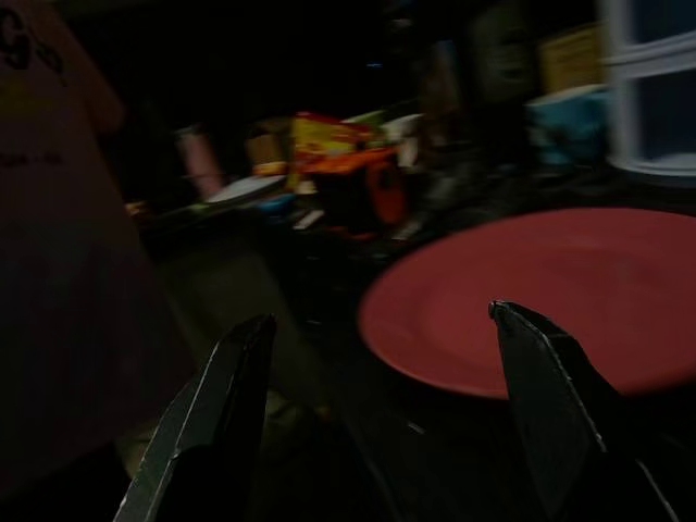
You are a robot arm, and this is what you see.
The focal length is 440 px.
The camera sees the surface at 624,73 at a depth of 39.5 centimetres.
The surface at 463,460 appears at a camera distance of 18.1 centimetres.
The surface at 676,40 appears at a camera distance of 35.0 centimetres.
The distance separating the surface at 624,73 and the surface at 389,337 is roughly 33.6 centimetres.
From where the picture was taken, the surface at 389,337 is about 26.7 centimetres away.
